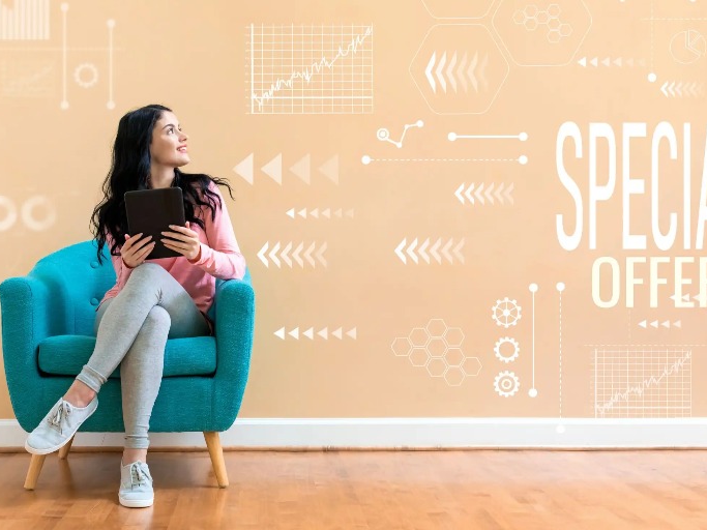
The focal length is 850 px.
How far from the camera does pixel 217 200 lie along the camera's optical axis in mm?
2584

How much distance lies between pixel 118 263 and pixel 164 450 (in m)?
0.75

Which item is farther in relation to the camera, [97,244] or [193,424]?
[97,244]

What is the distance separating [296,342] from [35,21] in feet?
4.72

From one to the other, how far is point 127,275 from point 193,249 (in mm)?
256

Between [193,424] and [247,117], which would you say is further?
[247,117]

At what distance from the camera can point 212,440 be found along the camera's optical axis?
2.40m

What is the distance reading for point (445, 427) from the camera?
9.80ft

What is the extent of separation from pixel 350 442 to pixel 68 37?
5.64 feet

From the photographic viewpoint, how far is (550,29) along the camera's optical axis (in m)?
3.02

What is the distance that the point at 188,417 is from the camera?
2.33 metres

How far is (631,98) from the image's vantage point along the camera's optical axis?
303 cm

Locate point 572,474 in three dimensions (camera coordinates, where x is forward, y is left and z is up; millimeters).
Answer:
(2584, -670, -640)

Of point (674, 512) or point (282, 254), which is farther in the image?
point (282, 254)

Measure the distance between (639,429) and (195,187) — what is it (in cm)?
176

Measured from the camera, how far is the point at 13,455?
2.87 meters

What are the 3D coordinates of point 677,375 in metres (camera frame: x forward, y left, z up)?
(3.03, -1.16, -0.40)

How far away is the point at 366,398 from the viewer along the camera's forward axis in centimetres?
301

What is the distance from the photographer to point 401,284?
3017 millimetres

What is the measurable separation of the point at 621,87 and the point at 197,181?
1.55 metres

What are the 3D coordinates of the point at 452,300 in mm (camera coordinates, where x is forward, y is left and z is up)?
(3022, -354, -127)
